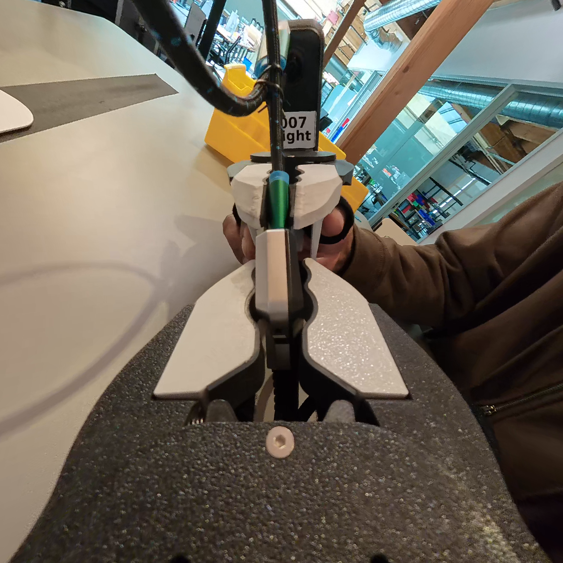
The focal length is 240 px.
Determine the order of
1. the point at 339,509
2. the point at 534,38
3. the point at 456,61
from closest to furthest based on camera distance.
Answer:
the point at 339,509
the point at 534,38
the point at 456,61

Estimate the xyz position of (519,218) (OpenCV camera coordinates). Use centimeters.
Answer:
(33.4, -8.8, 33.2)

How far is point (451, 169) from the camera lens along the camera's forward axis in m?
4.230

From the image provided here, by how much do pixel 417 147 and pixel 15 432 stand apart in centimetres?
484.3

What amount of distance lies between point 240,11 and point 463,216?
5.644 m

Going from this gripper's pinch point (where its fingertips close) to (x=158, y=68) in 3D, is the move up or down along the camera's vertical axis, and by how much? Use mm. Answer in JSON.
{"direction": "up", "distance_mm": 419}

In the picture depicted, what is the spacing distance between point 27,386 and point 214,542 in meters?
0.127

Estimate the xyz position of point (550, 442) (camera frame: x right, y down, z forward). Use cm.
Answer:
(27.2, 16.3, 23.9)

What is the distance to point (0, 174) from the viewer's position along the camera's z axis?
16.0cm

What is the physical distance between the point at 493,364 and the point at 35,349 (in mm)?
448

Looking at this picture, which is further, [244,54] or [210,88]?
[244,54]

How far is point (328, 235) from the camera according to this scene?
173mm

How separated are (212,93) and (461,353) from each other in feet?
1.435

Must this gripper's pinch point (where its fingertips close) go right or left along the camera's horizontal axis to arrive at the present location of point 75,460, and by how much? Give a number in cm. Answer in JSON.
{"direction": "left", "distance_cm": 4.3}

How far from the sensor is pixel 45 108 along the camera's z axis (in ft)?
0.731

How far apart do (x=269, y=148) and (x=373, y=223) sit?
329.3 cm

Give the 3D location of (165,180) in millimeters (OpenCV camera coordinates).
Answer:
(-129, -113, 263)

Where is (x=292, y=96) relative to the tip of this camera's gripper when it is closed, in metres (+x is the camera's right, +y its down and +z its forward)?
(0.009, -0.140, 0.047)

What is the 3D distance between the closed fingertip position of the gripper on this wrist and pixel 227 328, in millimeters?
69

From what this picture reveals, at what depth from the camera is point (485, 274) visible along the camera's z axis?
34.1 cm

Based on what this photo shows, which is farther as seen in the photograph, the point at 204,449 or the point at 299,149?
the point at 299,149

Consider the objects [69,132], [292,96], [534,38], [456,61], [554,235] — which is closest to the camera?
[292,96]

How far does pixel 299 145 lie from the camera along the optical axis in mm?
220

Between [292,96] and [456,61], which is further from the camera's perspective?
[456,61]

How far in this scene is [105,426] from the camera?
0.056 m

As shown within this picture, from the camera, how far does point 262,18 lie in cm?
431.2

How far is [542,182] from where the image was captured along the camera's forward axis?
1798mm
